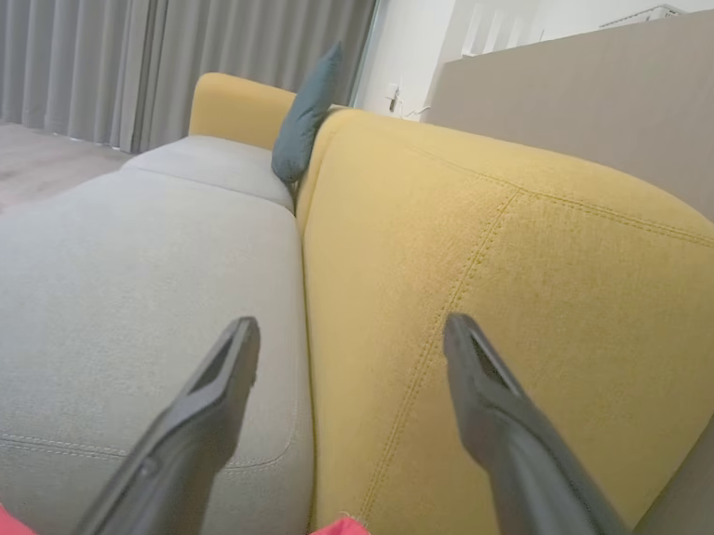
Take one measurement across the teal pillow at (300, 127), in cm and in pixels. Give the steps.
True size ≈ 47.8 cm
Edges: (281, 180), (331, 49)
Apparent size = √((331 - 281)² + (180 - 49)²) = 140 px
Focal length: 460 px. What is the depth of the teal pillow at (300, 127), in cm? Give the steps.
Distance = focal length · true size / apparent size = 460 · 47.8 / 140 = 157.1 cm
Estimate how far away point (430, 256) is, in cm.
36.9
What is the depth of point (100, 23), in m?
2.95
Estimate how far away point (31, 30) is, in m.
2.91
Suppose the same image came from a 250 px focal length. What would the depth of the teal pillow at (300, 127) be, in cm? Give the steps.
Distance = focal length · true size / apparent size = 250 · 47.8 / 140 = 85.4 cm
